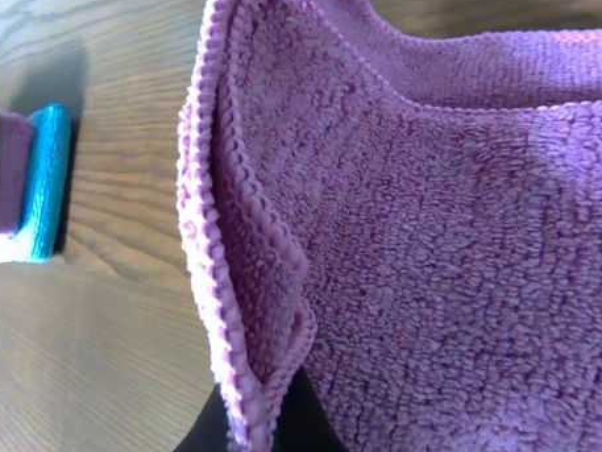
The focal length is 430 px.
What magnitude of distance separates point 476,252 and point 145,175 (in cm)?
21.0

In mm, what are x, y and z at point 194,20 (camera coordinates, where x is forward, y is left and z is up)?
(264, 68, 130)

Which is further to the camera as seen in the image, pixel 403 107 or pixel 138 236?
pixel 138 236

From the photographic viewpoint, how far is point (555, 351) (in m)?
0.11

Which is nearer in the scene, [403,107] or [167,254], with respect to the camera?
[403,107]

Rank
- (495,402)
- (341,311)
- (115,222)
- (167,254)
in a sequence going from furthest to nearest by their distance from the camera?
(115,222) > (167,254) > (341,311) > (495,402)

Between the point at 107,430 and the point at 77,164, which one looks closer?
the point at 107,430

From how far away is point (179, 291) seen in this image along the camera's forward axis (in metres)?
0.23

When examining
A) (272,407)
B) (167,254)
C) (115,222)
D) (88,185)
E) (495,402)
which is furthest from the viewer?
(88,185)

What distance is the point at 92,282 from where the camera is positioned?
285 mm

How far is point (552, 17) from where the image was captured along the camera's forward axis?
0.499ft

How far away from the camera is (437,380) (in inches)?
4.94

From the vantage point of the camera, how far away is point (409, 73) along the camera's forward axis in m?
0.15

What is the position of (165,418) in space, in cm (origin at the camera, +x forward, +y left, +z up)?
(22.6, 7.4, -10.5)

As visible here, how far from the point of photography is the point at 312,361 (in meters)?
0.14

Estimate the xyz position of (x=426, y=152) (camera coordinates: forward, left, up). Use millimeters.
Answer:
(140, -39, 24)

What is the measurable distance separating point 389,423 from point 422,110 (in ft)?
0.32

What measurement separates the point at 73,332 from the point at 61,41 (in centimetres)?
26.8

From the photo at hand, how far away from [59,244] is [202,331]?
173mm

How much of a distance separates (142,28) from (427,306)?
279 mm

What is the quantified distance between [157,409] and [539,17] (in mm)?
249

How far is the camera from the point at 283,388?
0.07 metres

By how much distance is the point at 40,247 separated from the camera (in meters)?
0.30
